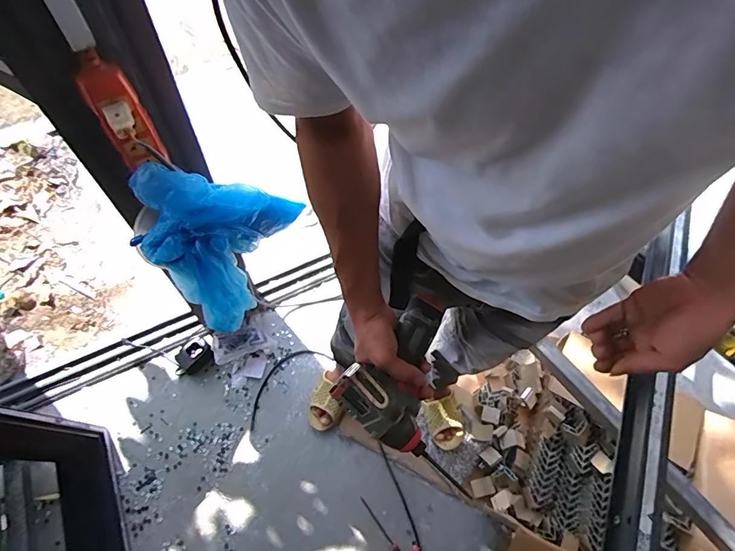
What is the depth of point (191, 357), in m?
1.209
